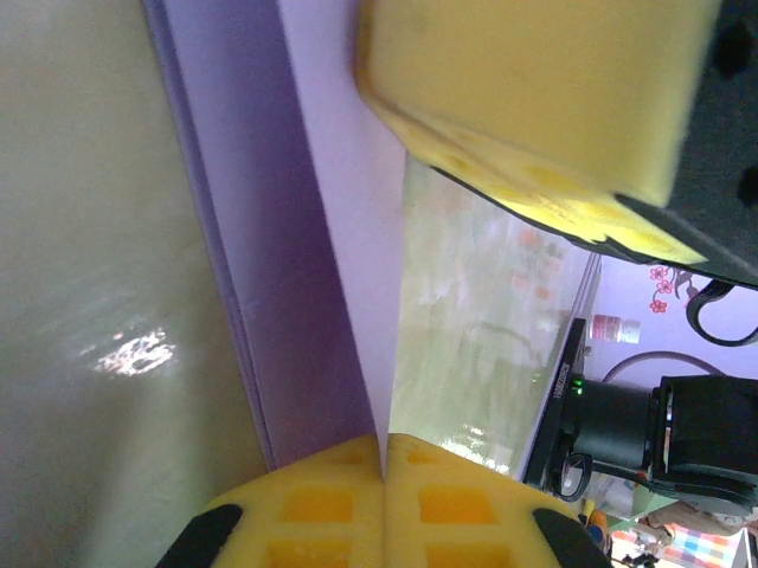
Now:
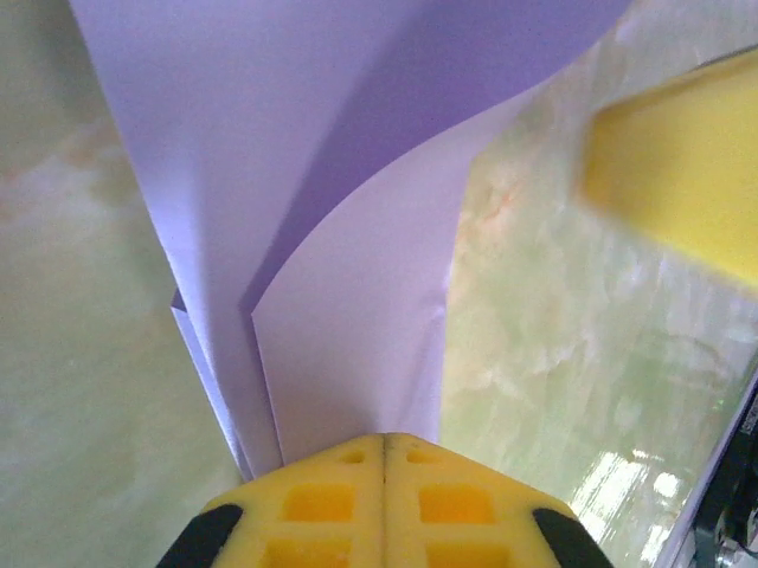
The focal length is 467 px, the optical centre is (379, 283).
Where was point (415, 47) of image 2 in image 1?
out of view
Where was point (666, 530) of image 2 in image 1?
hidden
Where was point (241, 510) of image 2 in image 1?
on the gripper
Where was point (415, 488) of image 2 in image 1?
on the gripper
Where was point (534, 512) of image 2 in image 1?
on the gripper
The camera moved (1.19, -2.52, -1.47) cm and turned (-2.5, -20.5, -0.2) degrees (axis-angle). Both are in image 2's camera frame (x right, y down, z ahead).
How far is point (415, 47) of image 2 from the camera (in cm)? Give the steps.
In image 1: out of view, so can't triangulate
Depth by eye ~ 8.2 cm
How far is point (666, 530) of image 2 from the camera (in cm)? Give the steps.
In image 1: hidden, so can't triangulate
Depth by eye ~ 23.9 cm
